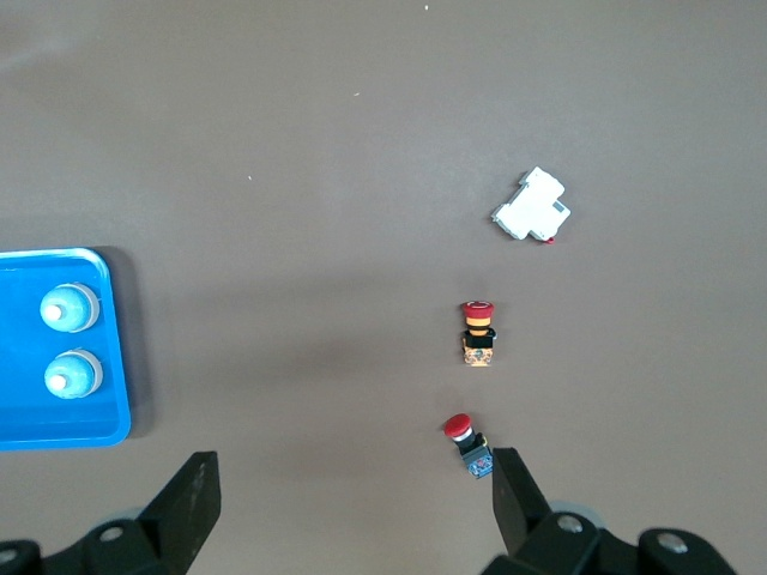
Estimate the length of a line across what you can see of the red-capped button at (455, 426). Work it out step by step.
Actual size ≈ 3.9 cm
Edges: (444, 433), (470, 418)
Size in the image = √((470 - 444)² + (433 - 418)²) = 30 px
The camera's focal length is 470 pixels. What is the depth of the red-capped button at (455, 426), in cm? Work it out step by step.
Distance = focal length · actual size / size in the image = 470 · 3.9 / 30 = 61.1 cm
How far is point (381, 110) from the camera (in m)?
0.56
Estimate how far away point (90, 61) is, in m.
0.57
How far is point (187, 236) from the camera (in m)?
0.59
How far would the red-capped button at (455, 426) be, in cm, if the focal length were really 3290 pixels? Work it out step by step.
Distance = focal length · actual size / size in the image = 3290 · 3.9 / 30 = 427.7 cm
